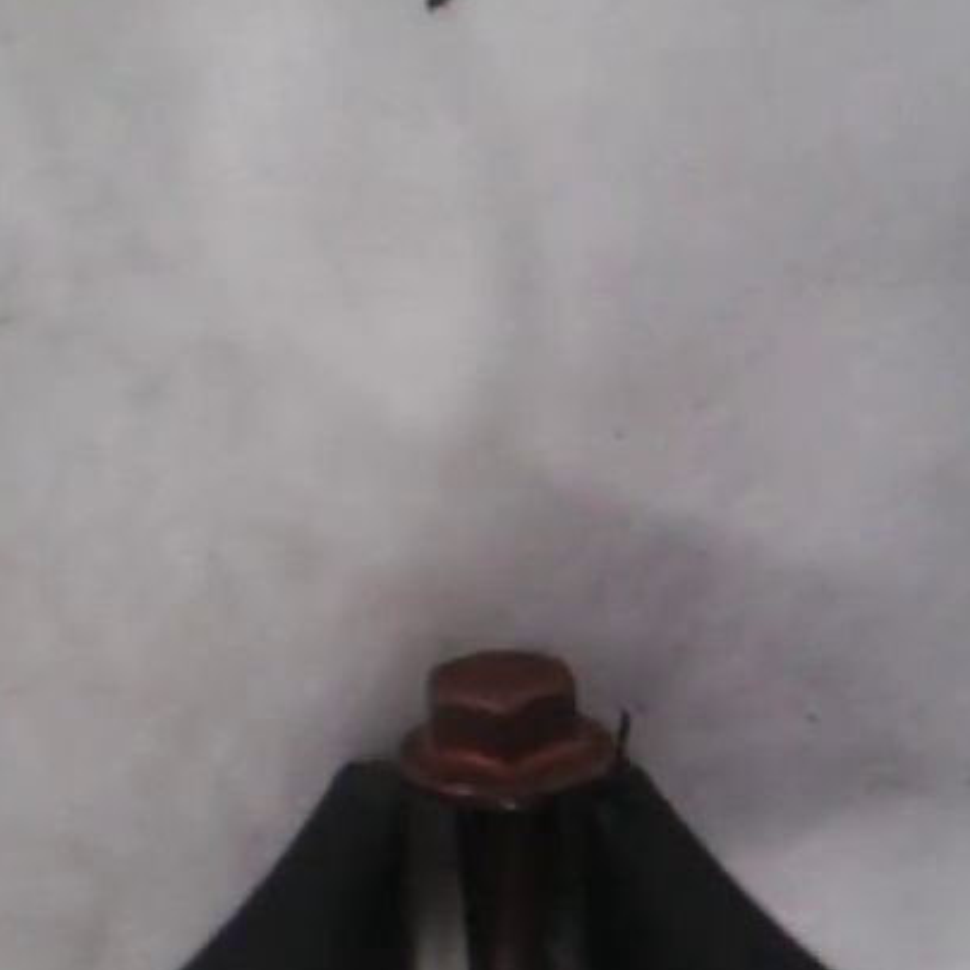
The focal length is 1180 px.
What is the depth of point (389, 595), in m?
0.125
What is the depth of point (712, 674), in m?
0.129
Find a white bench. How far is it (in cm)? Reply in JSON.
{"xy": [73, 350], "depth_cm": 11.9}
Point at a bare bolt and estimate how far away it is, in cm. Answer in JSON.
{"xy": [501, 736], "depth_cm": 11.2}
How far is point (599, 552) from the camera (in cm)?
12.6
